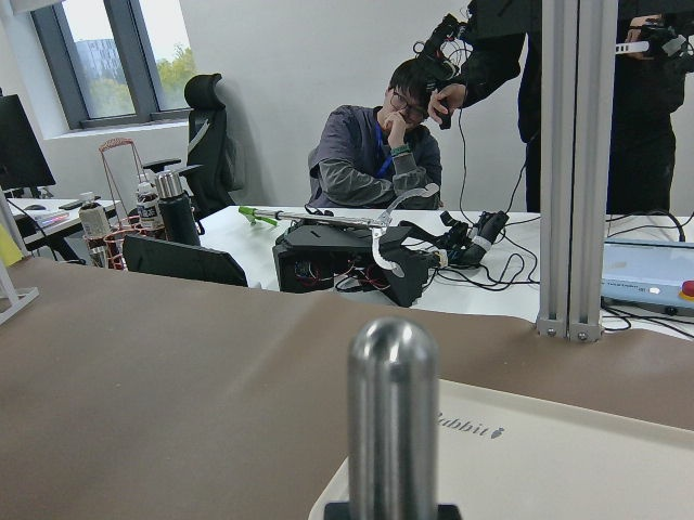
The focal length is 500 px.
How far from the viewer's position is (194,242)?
49.33 inches

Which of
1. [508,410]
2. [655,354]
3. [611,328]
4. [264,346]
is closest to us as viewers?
[508,410]

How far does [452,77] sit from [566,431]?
1.027 metres

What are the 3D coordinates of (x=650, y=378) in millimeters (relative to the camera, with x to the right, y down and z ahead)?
(303, 121, 503)

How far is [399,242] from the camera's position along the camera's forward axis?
0.908 metres

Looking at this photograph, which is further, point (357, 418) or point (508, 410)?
point (508, 410)

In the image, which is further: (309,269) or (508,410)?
(309,269)

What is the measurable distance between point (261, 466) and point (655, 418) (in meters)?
0.365

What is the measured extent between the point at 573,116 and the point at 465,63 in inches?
38.89

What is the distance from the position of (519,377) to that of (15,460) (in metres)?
0.543

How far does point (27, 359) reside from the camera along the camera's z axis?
2.394 ft

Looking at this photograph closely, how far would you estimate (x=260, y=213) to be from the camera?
141.1 centimetres

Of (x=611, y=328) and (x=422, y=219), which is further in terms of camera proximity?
(x=422, y=219)

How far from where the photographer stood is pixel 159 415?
566 millimetres

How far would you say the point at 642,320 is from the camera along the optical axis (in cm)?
78.1

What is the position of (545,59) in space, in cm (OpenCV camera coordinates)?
(18.7, -18.9, 47.4)

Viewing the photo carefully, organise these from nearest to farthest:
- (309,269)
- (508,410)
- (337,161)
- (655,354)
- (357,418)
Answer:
(357,418), (508,410), (655,354), (309,269), (337,161)

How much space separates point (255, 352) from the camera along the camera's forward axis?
66.0 cm

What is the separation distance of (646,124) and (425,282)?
762 mm

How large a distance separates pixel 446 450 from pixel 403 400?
0.393 meters

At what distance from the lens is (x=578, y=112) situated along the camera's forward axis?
48.1cm

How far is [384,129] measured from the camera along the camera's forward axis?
183.2 centimetres

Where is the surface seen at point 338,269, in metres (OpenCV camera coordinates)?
(-0.019, 0.022, 1.012)
